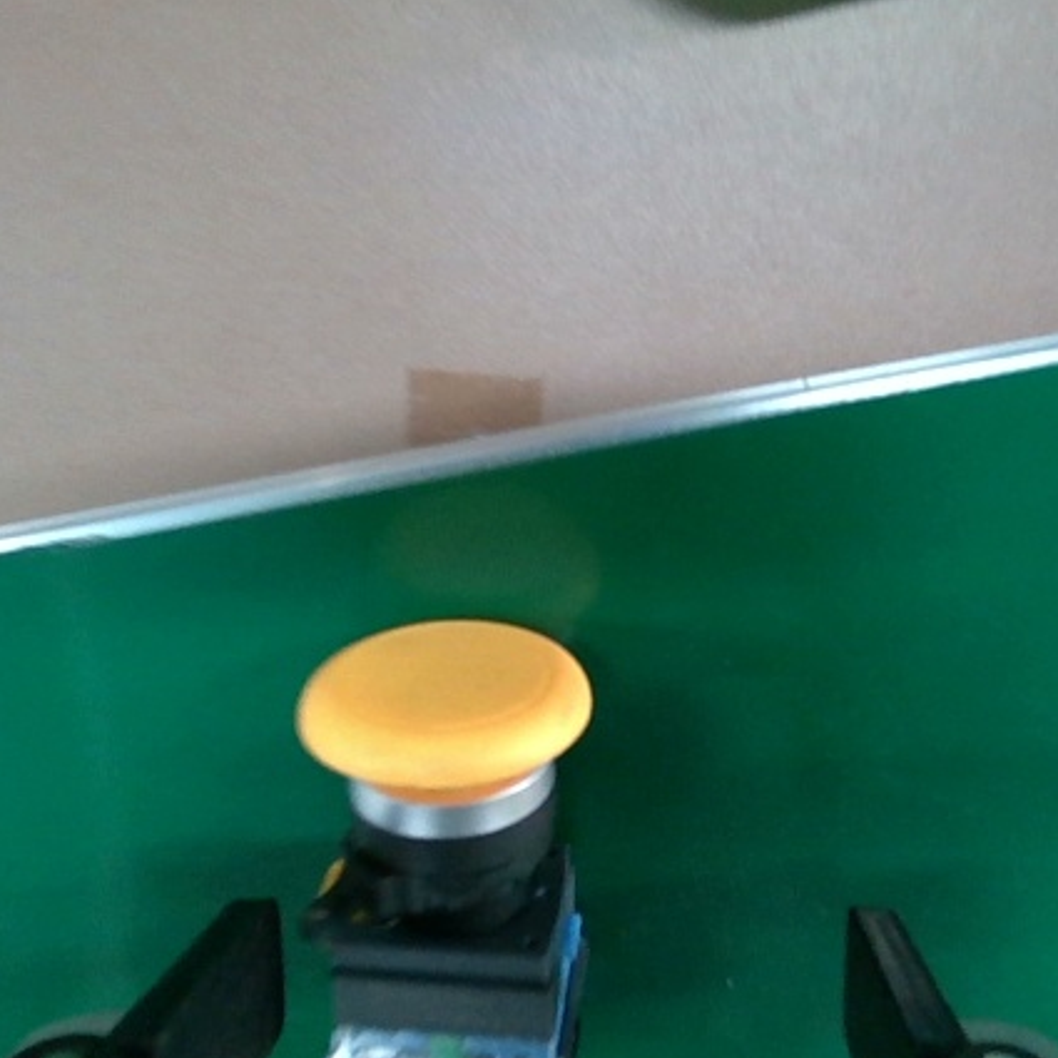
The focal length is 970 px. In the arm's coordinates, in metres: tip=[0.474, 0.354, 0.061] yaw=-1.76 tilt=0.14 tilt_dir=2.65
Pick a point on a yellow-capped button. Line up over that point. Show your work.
Yellow-capped button: pixel (449, 708)
Where the gripper would land: (572, 932)
Gap right in the image ~ -0.014 m
Gap up in the image ~ 0.048 m
Image right, in the arm's axes = (cos(yaw), sin(yaw)) = (cos(-1.76), sin(-1.76)) = (-0.188, -0.982)
Image up, in the arm's axes = (-sin(yaw), cos(yaw)) = (0.982, -0.188)
Move = gap right * image right + gap up * image up = -0.014 * (-0.188, -0.982) + 0.048 * (0.982, -0.188) = (0.050, 0.005) m
New position = tip + move = (0.474, 0.354) + (0.050, 0.005) = (0.524, 0.359) m
Length of the move = sqrt(0.050**2 + 0.005**2) = 0.050 m
Lined up already (within 0.02 m)? 0.050 >= 0.02, so no
